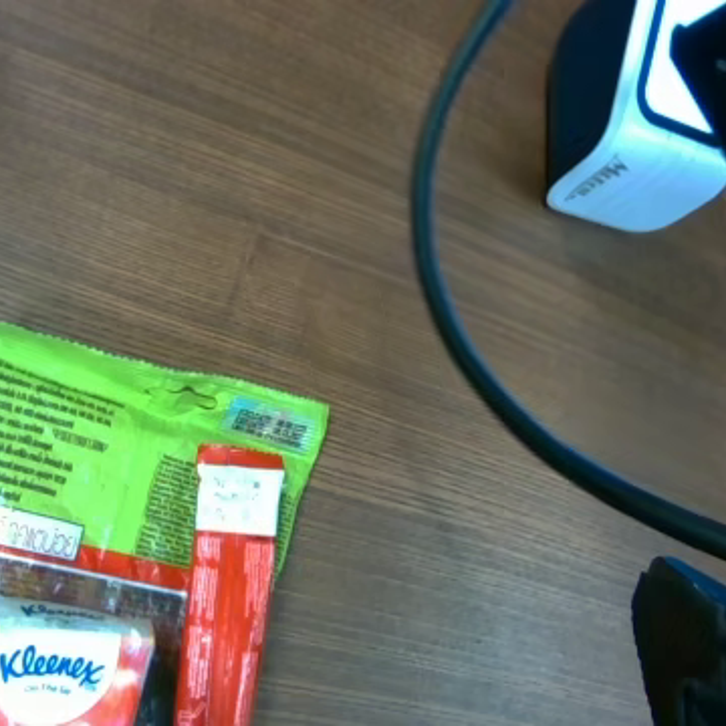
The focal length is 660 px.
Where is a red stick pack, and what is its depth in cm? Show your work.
Position in the image: (240, 474)
Opposite edges: (190, 584), (269, 591)
Span in the image = sqrt((269 - 190)^2 + (591 - 584)^2) = 79 px
Real span ≈ 2.8 cm
Depth = focal length * real span / span in the image = 660 * 2.8 / 79 = 23.4 cm
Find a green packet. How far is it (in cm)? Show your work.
Position in the image: (65, 485)
Opposite edges: (101, 573), (151, 365)
Span in the image = sqrt((151 - 101)^2 + (573 - 365)^2) = 214 px
Real span ≈ 7.6 cm
Depth = focal length * real span / span in the image = 660 * 7.6 / 214 = 23.4 cm
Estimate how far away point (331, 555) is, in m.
0.28
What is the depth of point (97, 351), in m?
0.24
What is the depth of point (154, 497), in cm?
24.0
